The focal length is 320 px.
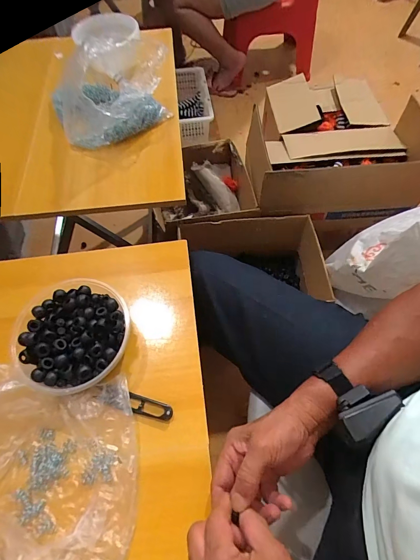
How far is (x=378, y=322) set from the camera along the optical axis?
372 millimetres

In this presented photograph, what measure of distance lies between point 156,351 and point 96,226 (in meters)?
0.51

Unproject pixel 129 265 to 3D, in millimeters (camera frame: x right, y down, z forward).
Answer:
(-125, -23, 494)

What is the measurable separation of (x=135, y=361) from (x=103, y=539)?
188mm

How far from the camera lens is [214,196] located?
1.01 meters

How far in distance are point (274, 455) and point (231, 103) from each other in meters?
1.58

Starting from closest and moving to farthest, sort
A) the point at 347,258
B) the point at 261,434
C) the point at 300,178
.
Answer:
the point at 261,434 → the point at 347,258 → the point at 300,178

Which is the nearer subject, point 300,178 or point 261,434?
point 261,434

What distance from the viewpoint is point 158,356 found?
0.43 metres

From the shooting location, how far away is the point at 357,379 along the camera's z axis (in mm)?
354

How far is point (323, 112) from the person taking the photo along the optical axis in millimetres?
1109

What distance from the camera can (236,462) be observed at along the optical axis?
33.8cm

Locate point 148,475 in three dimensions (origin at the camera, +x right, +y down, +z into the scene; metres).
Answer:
(-0.070, 0.224, 0.364)

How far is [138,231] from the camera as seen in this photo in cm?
112.0

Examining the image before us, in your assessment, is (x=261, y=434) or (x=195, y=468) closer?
(x=261, y=434)

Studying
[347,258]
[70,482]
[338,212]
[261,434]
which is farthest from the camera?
[338,212]

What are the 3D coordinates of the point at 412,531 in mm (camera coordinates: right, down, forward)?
(147, 184, 232)

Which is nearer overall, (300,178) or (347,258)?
(347,258)

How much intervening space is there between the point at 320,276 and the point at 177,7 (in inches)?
44.00

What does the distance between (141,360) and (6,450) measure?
0.18 m

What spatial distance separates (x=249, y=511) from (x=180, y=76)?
1.46 meters

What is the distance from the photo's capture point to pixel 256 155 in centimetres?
91.8

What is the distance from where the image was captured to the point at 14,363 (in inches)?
15.95
